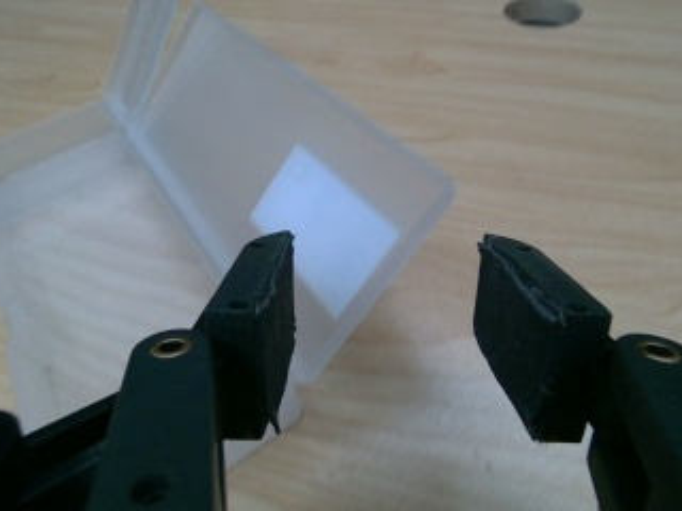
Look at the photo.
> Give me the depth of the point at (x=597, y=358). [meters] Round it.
0.07 m
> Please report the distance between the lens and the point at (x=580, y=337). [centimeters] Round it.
7 cm
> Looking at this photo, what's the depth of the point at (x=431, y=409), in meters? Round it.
0.14 m
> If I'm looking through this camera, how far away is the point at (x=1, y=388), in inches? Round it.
7 in
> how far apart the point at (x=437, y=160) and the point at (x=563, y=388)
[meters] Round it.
0.16 m
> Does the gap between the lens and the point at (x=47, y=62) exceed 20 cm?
yes
